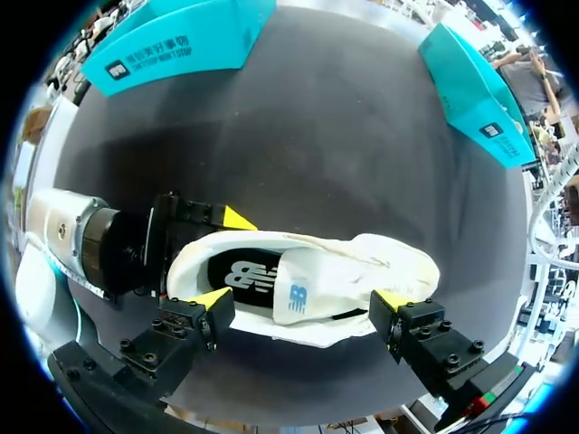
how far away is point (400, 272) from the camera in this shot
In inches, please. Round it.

About 7 in

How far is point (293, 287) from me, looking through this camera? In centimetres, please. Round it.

About 14 cm

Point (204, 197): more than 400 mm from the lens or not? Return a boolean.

False

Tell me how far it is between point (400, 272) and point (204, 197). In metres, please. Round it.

About 0.24 m

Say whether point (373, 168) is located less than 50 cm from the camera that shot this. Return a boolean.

True

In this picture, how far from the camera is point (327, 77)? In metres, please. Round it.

About 0.24 m

